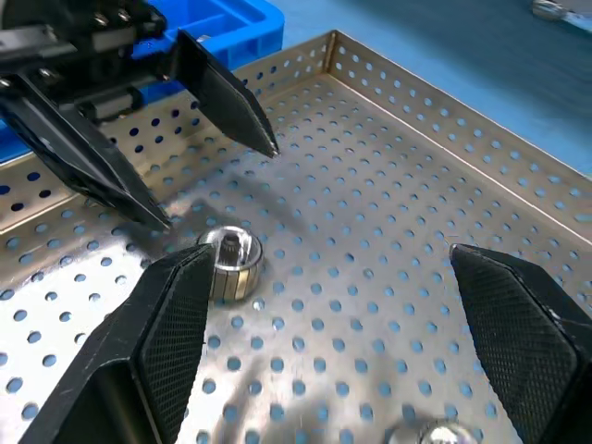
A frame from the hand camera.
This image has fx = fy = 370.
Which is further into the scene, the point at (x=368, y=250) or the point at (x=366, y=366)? The point at (x=368, y=250)
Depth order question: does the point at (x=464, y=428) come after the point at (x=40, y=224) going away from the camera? No
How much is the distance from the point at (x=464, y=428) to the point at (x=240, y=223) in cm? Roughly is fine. 16 cm
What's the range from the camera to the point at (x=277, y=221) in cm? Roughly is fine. 23 cm
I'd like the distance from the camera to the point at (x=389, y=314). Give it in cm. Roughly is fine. 20 cm
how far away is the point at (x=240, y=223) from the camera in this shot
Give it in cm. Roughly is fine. 22 cm
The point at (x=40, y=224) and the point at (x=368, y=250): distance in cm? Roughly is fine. 19 cm
